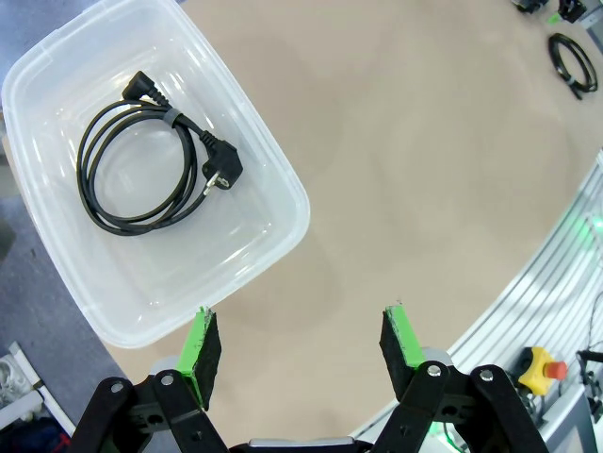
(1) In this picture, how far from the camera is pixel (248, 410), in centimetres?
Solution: 35.6 cm
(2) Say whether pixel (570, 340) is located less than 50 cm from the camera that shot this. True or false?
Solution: False
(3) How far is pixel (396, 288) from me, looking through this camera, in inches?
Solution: 15.5 in
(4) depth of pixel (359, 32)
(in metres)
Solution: 0.424 m
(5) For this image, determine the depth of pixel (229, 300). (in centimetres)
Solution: 36.5 cm
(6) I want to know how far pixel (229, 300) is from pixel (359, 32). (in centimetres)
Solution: 39.7 cm
